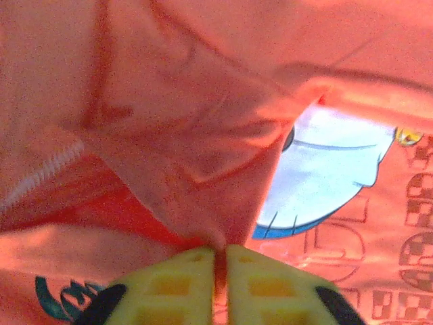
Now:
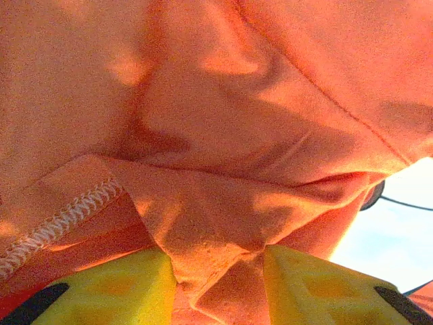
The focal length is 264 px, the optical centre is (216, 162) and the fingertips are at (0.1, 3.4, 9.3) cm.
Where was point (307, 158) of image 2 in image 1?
[228, 113]
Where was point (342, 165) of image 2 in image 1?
[255, 114]
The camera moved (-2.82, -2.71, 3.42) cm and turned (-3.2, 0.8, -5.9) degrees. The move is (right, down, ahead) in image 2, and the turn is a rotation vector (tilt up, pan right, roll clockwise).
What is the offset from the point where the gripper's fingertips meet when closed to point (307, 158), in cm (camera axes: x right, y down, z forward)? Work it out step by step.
Same point in image 1: (228, 113)
Lens distortion: small
Without the rotation = (228, 113) rotated by (3.2, -0.8, 5.9) degrees = (230, 99)
Parallax in x = 230 - 307 = -77 px
Pixels from centre = 230 - 216 = 14 px
Depth = (focal length · move right - pixels from centre · move ahead) / parallax = (264 · (-2.82) - 14 · 3.42) / (-77) = (-744.48 - 47.88) / (-77) = -792.36 / (-77) = 10.3 cm
Right of the camera = (x - centre x) · depth / focal length = (307 - 216) · 10.3 / 264 = 3.6 cm
Down from the camera = (y - centre y) · depth / focal length = (158 - 162) · 10.3 / 264 = -0.2 cm
From the fingertips = (right, down, depth) - fingertips = (3.6, -0.2, 10.3) - (0.1, 3.4, 9.3) = (3.5, -3.6, 1.0) cm
Between the fingers? no
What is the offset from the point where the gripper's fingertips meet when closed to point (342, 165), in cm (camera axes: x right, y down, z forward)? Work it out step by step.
Same point in image 1: (255, 114)
Lens distortion: small
Without the rotation = (255, 114) rotated by (3.2, -0.8, 5.9) degrees = (257, 103)
Parallax in x = 257 - 342 = -85 px
Pixels from centre = 257 - 216 = 41 px
Depth = (focal length · move right - pixels from centre · move ahead) / parallax = (264 · (-2.82) - 41 · 3.42) / (-85) = (-744.48 - 140.22) / (-85) = -884.7 / (-85) = 10.4 cm
Right of the camera = (x - centre x) · depth / focal length = (342 - 216) · 10.4 / 264 = 5.0 cm
Down from the camera = (y - centre y) · depth / focal length = (165 - 162) · 10.4 / 264 = 0.1 cm
From the fingertips = (right, down, depth) - fingertips = (5.0, 0.1, 10.4) - (0.1, 3.4, 9.3) = (4.9, -3.3, 1.1) cm
Between the fingers? no
